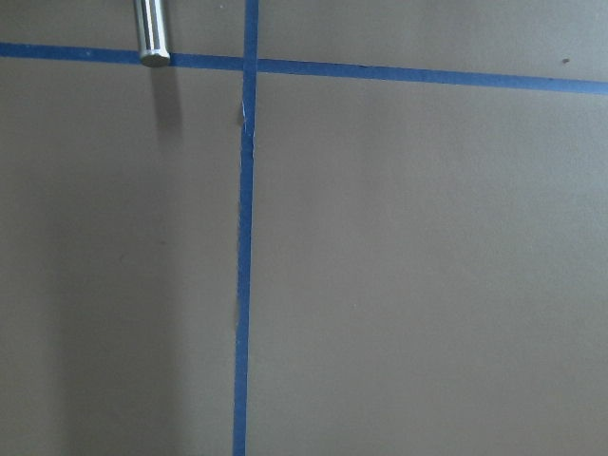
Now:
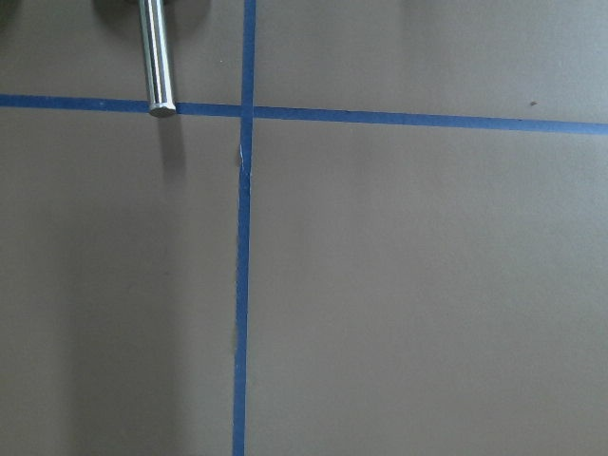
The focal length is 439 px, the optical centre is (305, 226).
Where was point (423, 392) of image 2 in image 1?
[435, 372]
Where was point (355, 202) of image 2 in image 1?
[368, 168]
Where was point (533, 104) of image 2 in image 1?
[566, 61]
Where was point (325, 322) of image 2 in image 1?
[333, 297]
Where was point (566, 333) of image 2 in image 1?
[589, 312]
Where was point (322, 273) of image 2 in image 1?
[331, 244]
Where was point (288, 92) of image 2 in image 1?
[296, 43]
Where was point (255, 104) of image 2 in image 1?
[258, 56]
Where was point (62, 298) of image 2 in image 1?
[49, 268]
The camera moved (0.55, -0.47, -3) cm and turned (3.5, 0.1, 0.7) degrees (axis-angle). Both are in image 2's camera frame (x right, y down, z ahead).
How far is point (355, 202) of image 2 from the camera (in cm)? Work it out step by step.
Same point in image 1: (368, 168)
Lens distortion: small
With the camera's turn undone = (368, 168) rotated by (-3.5, -0.1, -0.7) degrees = (366, 194)
Disparity in x = 366 - 355 = 11 px
Pixels from centre = 366 - 305 = 61 px
Depth = (focal length * move right - pixels from centre * move ahead) / disparity = (439 * 0.55 - 61 * (-3)) / 11 = (241.45 - (-183)) / 11 = 424.45 / 11 = 38.6 cm
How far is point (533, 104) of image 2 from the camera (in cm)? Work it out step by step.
Same point in image 1: (566, 61)
Lens distortion: small
With the camera's turn undone = (566, 61) rotated by (-3.5, -0.1, -0.7) degrees = (558, 88)
Disparity in x = 558 - 533 = 25 px
Pixels from centre = 558 - 305 = 253 px
Depth = (focal length * move right - pixels from centre * move ahead) / disparity = (439 * 0.55 - 253 * (-3)) / 25 = (241.45 - (-759)) / 25 = 1000.45 / 25 = 40.0 cm
